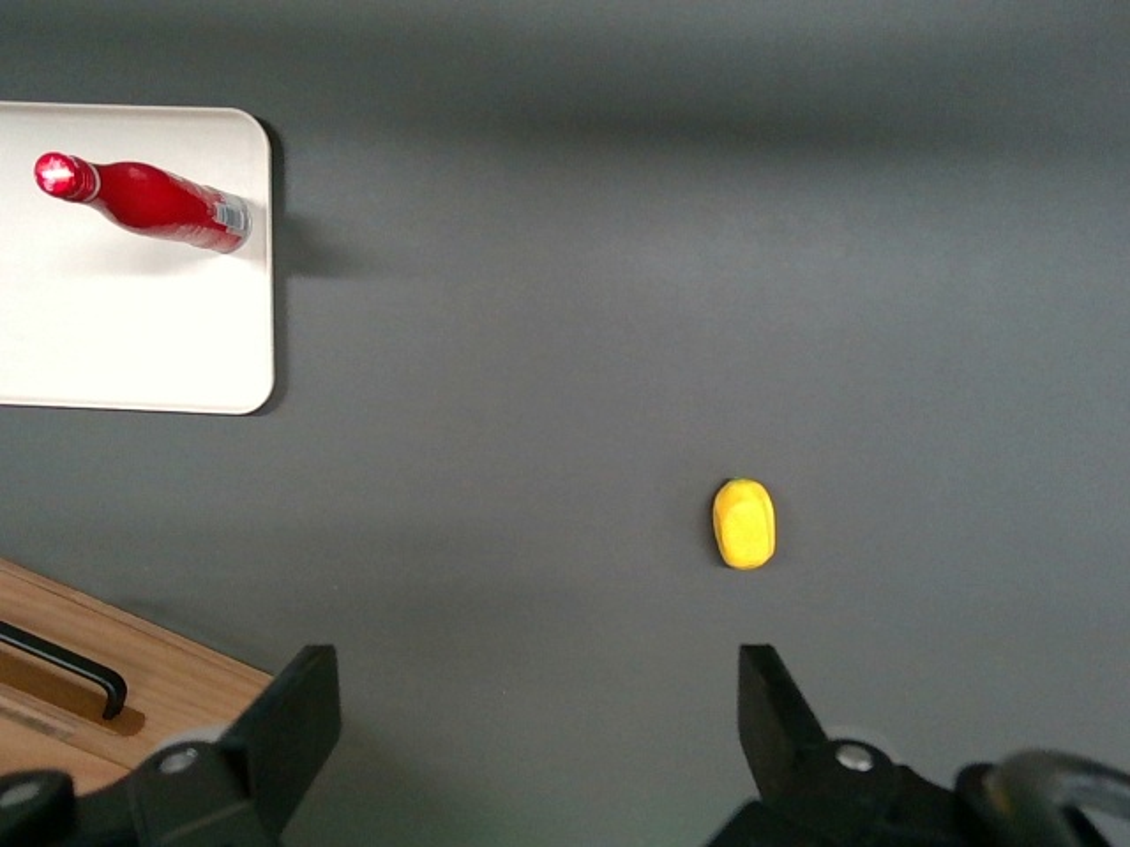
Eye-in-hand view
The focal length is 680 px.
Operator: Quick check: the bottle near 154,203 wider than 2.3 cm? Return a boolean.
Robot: true
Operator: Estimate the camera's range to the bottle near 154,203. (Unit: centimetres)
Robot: 47.9 cm
